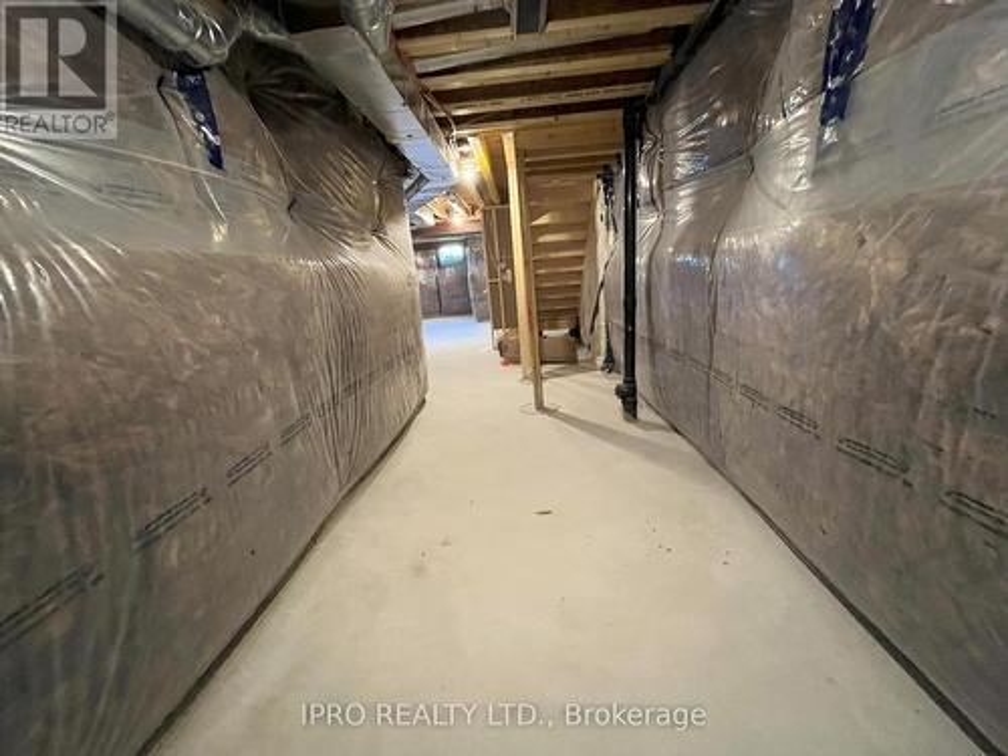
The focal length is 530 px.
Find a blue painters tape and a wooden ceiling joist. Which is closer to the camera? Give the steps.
Blue painters tape: pixel (202, 111), depth: about 212.0 cm
Wooden ceiling joist: pixel (551, 69), depth: about 317.3 cm
Depths: 212.0 < 317.3
Closer: blue painters tape
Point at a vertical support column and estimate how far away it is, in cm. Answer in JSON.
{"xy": [630, 259], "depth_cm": 388.5}
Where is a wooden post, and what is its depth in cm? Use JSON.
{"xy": [523, 269], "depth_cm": 425.5}
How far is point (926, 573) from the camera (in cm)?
168.0
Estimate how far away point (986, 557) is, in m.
1.535
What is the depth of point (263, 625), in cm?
213.1
